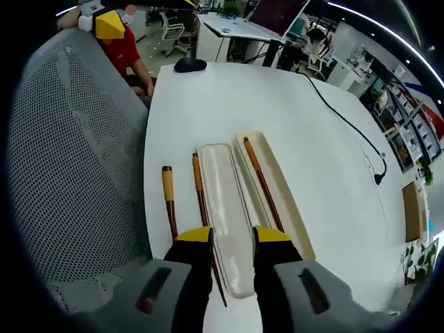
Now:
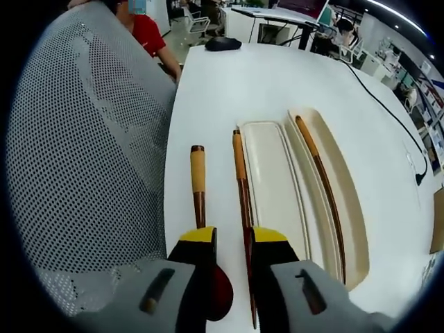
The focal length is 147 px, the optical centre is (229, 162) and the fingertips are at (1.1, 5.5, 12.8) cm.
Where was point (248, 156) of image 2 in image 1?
[204, 173]
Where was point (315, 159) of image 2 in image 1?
[258, 173]
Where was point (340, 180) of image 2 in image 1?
[280, 191]
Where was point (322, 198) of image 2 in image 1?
[262, 207]
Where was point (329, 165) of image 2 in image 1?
[271, 178]
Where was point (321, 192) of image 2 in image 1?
[261, 202]
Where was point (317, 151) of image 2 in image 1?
[259, 167]
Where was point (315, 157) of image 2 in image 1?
[258, 172]
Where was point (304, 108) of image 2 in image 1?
[251, 132]
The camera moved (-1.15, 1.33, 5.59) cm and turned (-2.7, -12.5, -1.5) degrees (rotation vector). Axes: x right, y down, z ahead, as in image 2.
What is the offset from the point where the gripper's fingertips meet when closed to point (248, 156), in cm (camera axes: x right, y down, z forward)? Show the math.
In image 1: (204, 173)
Lens distortion: small
Corrected for the turn = (204, 173) rotated by (2.7, 12.5, 1.5) degrees = (236, 166)
Disparity in x = 236 - 248 = -12 px
Pixels from centre = 236 - 229 = 7 px
Depth = (focal length · move right - pixels from centre · move ahead) / disparity = (147 · (-1.15) - 7 · 5.59) / (-12) = (-169.05 - 39.13) / (-12) = -208.18 / (-12) = 17.3 cm
Right of the camera = (x - centre x) · depth / focal length = (248 - 229) · 17.3 / 147 = 2.2 cm
Down from the camera = (y - centre y) · depth / focal length = (156 - 162) · 17.3 / 147 = -0.7 cm
From the fingertips = (right, down, depth) - fingertips = (2.2, -0.7, 17.3) - (1.1, 5.5, 12.8) = (1.1, -6.2, 4.5) cm
Between the fingers? no
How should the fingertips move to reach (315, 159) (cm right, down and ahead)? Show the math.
In image 1: (258, 173)
Lens distortion: too large to triangulate
Estimated depth ≈ 15.6 cm
Right of the camera ≈ 10.4 cm
Down from the camera ≈ -0.4 cm
From the fingertips = (right, down, depth) - fingertips = (10.4, -0.4, 15.6) - (1.1, 5.5, 12.8) = (9.3, -5.9, 2.8) cm
Between the fingers? no
